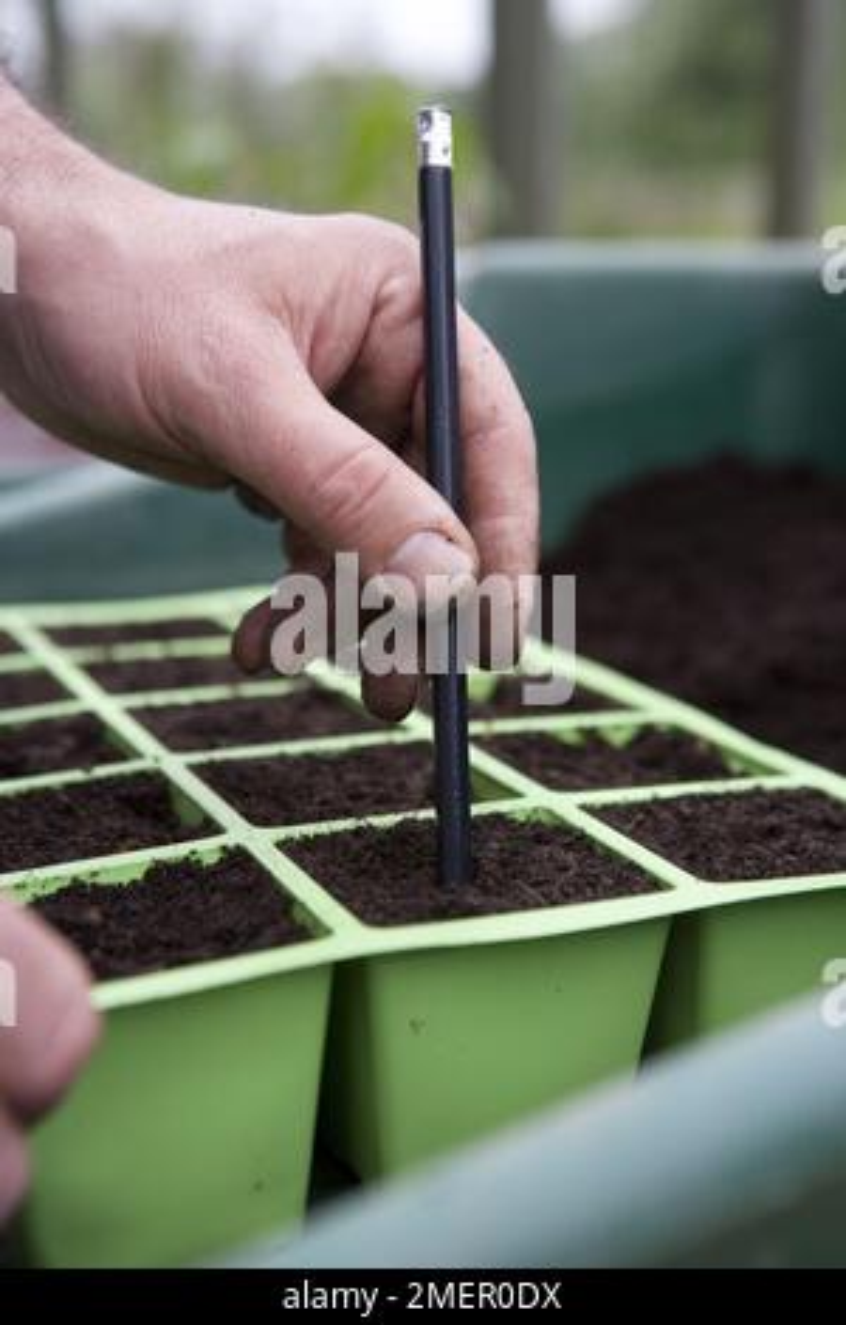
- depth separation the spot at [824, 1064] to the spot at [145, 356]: 16.5 cm
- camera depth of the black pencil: 55.8 cm
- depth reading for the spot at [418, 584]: 53.7 cm
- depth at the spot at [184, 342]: 58.6 cm
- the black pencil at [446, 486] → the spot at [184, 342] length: 7.7 cm
